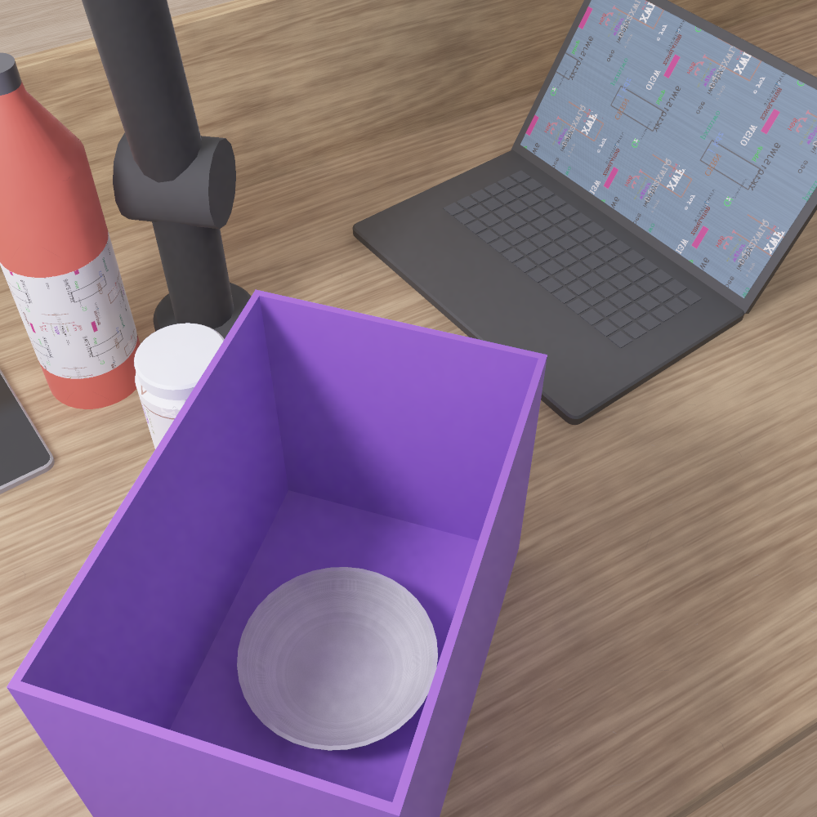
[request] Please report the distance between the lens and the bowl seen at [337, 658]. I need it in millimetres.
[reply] 728
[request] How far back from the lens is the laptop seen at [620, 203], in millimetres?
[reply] 1047
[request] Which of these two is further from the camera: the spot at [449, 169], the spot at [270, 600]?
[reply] spot at [449, 169]
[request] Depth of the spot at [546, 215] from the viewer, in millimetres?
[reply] 1058
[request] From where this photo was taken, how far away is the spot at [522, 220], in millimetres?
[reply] 1052
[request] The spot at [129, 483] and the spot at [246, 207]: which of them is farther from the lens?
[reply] spot at [246, 207]
